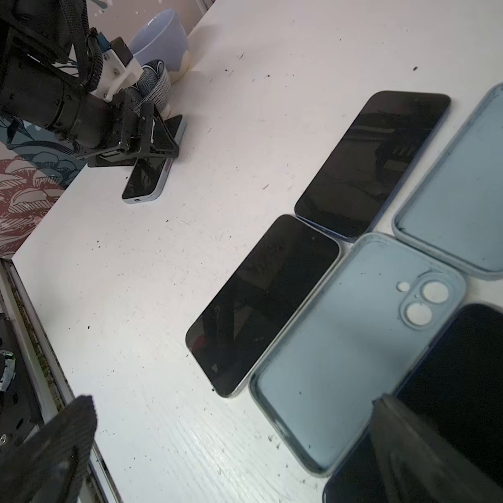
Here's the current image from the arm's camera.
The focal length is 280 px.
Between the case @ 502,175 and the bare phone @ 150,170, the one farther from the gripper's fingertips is the bare phone.
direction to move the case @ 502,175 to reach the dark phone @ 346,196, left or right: left
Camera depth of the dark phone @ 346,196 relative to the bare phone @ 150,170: closer.
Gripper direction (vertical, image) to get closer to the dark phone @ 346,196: up.
